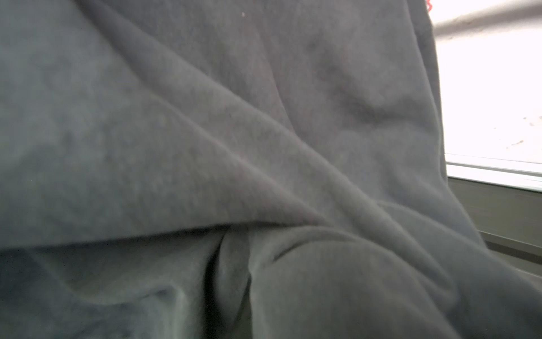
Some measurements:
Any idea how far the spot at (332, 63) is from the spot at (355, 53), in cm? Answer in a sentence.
The spot at (355, 53) lies at a distance from the spot at (332, 63) of about 1.3 cm.
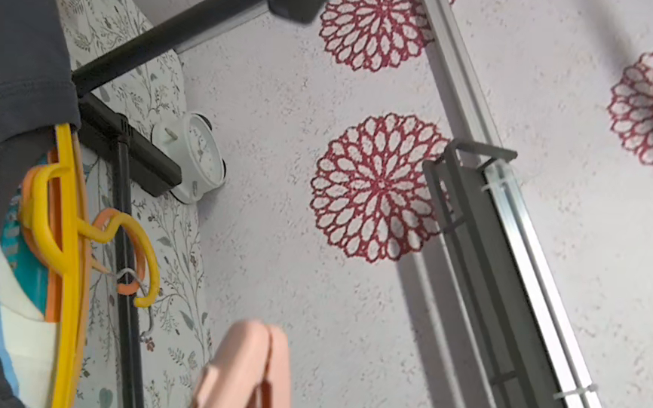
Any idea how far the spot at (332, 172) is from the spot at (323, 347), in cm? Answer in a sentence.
The spot at (323, 347) lies at a distance from the spot at (332, 172) of about 23.7 cm.
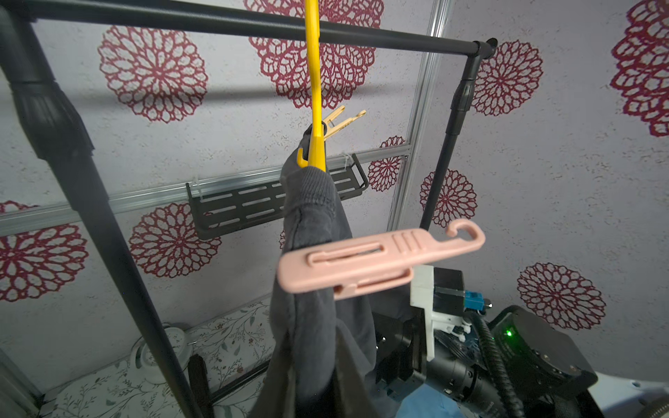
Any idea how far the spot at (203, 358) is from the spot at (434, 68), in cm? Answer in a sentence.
The spot at (434, 68) lies at a distance from the spot at (203, 358) of about 104.9 cm.
